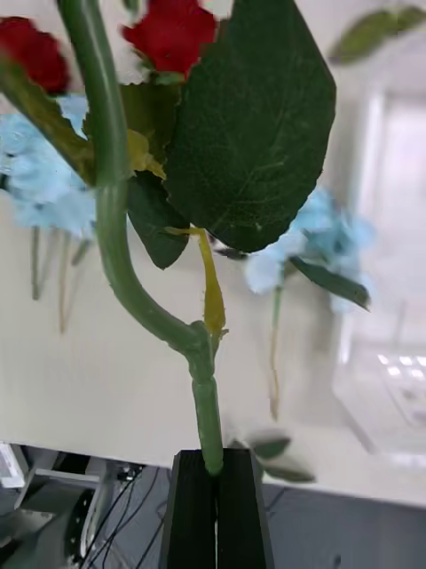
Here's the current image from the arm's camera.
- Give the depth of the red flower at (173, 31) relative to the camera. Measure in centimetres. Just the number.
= 29.0
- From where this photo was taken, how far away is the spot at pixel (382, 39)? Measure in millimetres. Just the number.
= 323
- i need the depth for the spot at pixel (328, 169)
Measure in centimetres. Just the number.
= 36.7
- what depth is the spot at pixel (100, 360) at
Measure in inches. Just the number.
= 19.2
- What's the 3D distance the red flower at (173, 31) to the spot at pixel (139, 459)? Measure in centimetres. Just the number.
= 54.2
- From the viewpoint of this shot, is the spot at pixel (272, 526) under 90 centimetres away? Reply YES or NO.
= NO
